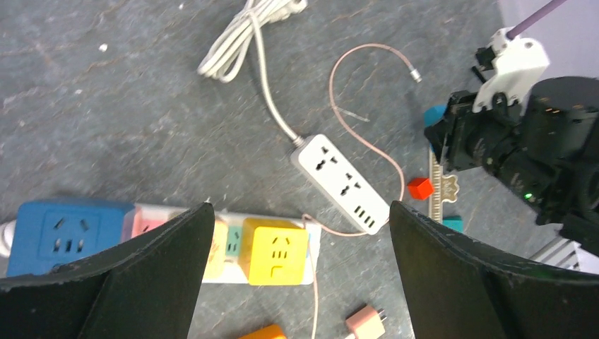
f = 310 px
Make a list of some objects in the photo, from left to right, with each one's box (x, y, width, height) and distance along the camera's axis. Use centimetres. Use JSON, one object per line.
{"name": "yellow block", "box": [239, 218, 70, 67], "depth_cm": 31.1}
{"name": "white power strip", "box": [291, 134, 99, 100], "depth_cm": 39.2}
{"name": "orange block", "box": [408, 178, 26, 22], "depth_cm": 46.1}

